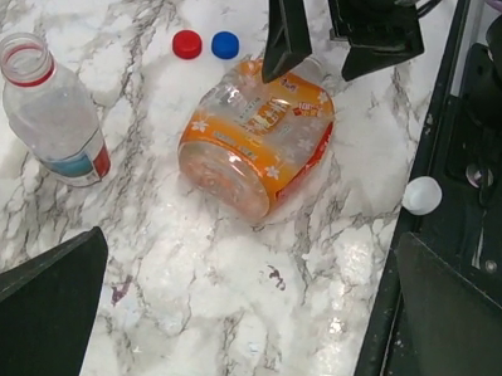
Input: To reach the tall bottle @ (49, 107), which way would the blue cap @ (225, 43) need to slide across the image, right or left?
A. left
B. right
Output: A
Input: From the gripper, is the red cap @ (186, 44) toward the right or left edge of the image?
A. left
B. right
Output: A
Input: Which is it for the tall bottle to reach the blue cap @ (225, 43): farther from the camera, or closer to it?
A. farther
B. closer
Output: A
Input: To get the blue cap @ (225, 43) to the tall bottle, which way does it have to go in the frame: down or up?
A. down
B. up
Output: A
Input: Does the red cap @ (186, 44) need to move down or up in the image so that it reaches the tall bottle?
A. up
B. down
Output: B
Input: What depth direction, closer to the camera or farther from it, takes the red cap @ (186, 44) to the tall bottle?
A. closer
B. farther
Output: A
